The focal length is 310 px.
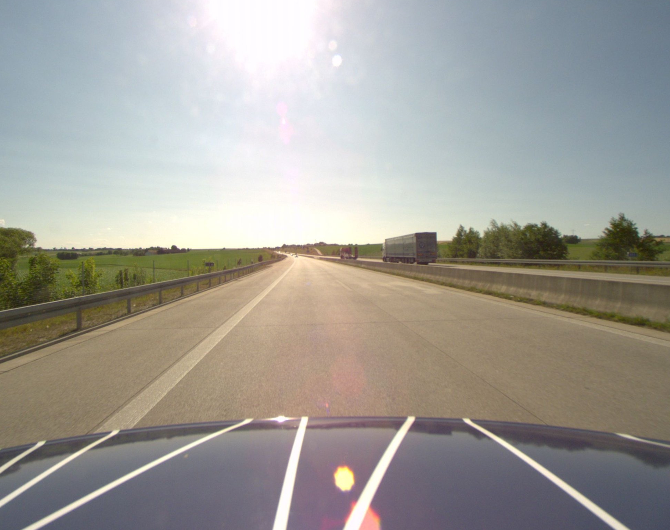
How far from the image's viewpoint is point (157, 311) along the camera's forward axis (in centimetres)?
980

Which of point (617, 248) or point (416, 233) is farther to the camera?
point (416, 233)

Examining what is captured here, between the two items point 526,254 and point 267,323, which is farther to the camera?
point 526,254

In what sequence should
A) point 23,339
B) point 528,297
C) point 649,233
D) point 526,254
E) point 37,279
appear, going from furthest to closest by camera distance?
1. point 526,254
2. point 649,233
3. point 37,279
4. point 528,297
5. point 23,339

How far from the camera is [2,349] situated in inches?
217

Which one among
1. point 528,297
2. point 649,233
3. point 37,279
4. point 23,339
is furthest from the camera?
point 649,233

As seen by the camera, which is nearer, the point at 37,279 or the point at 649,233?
the point at 37,279

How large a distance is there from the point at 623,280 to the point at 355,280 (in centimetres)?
1366

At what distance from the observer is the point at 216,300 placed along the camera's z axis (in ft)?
39.2

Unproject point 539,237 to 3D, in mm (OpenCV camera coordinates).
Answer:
(20698, -2796, 34471)

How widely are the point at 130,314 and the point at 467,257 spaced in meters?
45.2

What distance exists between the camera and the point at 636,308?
7.04 metres

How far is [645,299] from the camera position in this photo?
687 cm

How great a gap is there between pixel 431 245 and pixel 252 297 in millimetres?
28333

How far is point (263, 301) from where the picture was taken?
11592 mm

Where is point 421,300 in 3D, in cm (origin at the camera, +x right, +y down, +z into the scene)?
(289, 122, 1117)

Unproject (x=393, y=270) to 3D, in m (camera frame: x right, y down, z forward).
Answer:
(4.28, 0.42, 24.31)

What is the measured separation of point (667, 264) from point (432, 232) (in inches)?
778

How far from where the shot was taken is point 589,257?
27.6 metres

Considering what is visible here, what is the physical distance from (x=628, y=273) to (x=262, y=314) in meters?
22.8

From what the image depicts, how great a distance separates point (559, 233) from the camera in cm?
3360

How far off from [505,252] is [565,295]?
106ft

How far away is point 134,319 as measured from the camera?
8.44 meters
